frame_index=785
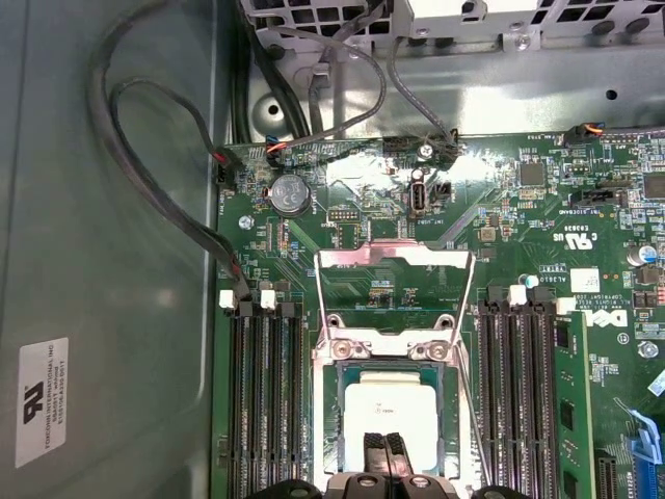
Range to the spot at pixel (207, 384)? Approximately 20.8 cm.
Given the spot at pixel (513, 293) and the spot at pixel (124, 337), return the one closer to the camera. Closer: the spot at pixel (124, 337)
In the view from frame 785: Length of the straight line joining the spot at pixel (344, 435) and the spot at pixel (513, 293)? Looks like 10.2 cm.
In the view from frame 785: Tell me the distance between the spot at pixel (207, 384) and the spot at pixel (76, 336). Best guess: 9.8 cm.
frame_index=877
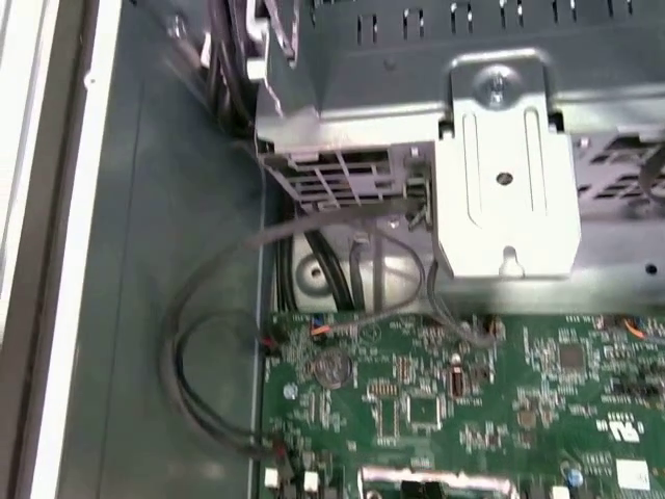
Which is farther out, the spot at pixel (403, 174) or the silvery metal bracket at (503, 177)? My answer is the spot at pixel (403, 174).
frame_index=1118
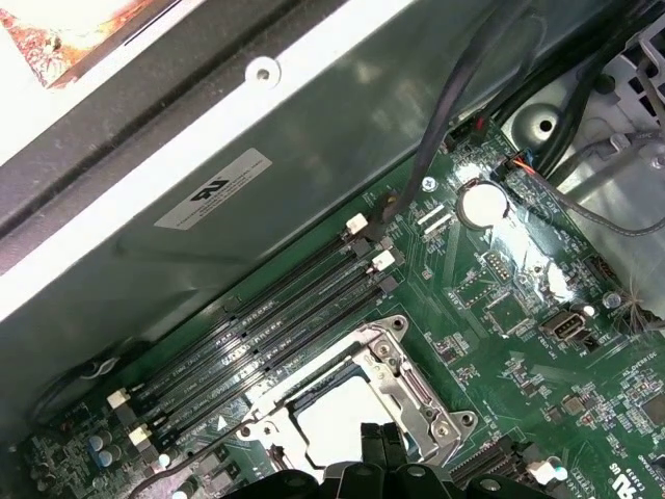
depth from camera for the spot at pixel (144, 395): Maybe 20.7 cm.
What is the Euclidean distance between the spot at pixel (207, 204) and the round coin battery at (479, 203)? I get 13.5 cm.
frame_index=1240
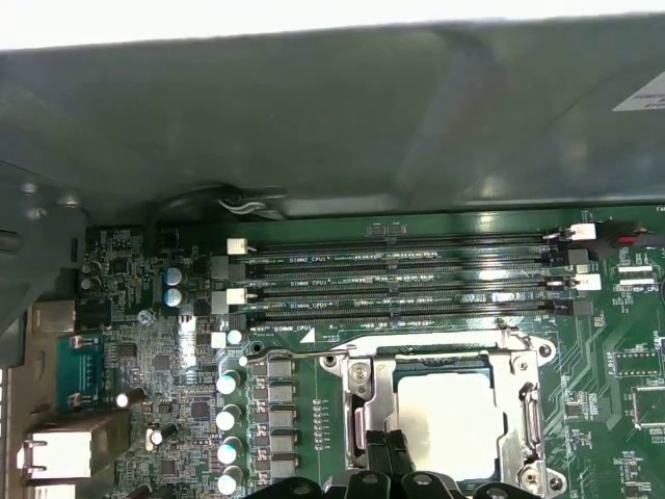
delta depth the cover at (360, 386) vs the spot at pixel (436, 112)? It's 8.6 cm farther away.
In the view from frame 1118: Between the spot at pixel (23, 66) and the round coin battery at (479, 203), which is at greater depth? The spot at pixel (23, 66) is farther.
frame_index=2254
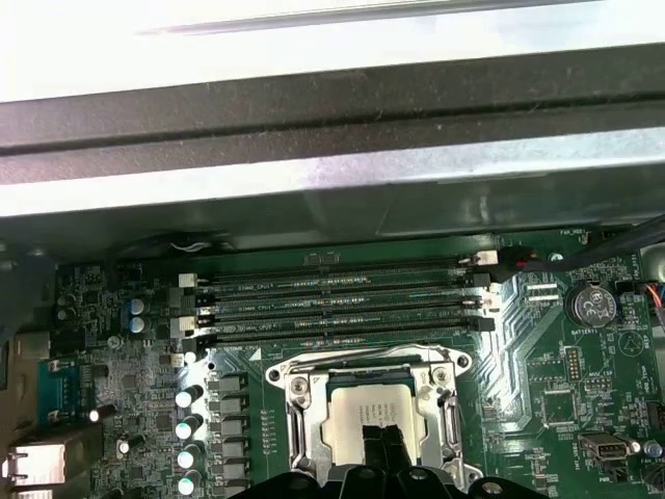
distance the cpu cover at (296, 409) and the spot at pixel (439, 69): 17.5 cm
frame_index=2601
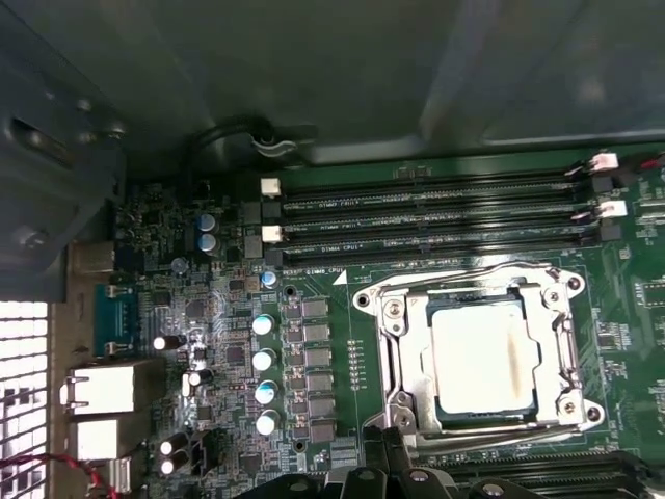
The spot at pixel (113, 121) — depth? About 13.5 cm from the camera.
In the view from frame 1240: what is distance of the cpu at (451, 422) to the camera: The camera is 17.0 cm from the cpu at (451, 422).
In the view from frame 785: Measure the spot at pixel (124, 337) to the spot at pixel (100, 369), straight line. My estimate is 1.5 cm.
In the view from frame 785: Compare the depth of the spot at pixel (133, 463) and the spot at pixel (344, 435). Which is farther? That would be the spot at pixel (344, 435).
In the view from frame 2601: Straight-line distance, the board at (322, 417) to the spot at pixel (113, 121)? About 13.8 cm.
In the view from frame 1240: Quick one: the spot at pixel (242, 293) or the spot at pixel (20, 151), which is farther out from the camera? The more distant is the spot at pixel (242, 293).
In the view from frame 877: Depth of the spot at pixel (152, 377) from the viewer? The depth is 12.1 cm.
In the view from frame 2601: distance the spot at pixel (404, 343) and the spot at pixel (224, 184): Best guess: 10.9 cm.
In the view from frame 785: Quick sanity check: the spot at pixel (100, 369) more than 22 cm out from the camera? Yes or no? No
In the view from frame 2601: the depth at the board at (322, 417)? Estimated at 17.3 cm.
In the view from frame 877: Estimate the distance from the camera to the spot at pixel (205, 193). It's roughly 15.1 cm from the lens.
